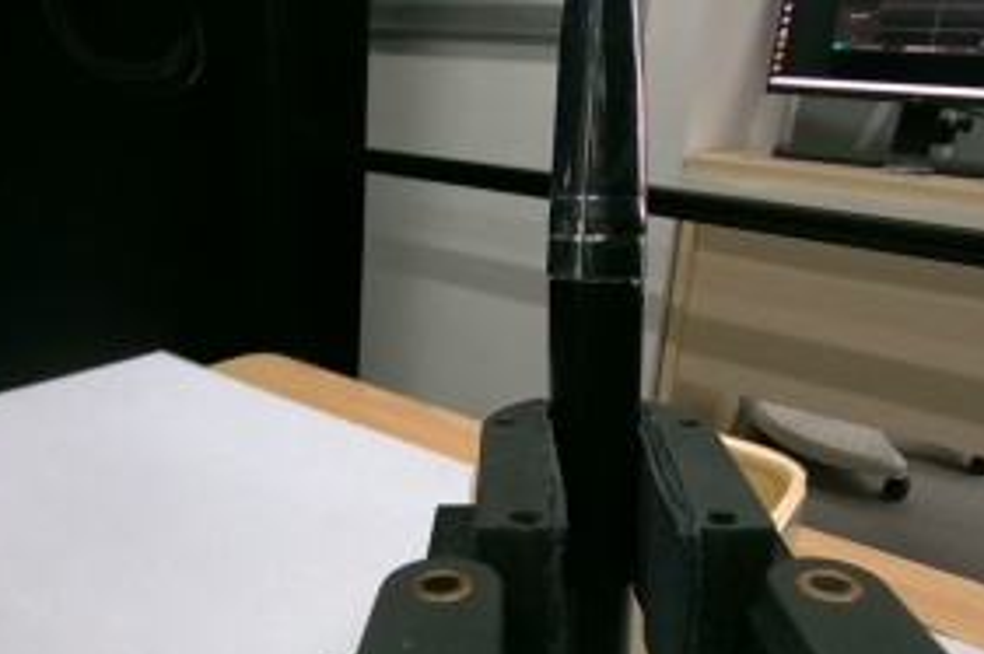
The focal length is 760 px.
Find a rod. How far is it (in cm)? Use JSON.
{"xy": [597, 180], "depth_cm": 9.3}
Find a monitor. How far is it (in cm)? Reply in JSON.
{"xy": [922, 54], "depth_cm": 145.1}
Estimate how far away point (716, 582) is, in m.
0.076
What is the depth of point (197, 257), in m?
1.346
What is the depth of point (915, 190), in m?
1.105
